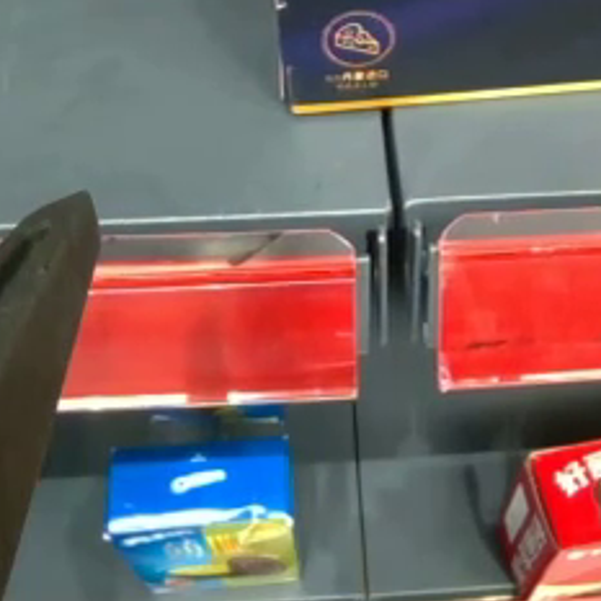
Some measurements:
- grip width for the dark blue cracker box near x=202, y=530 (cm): 9.5
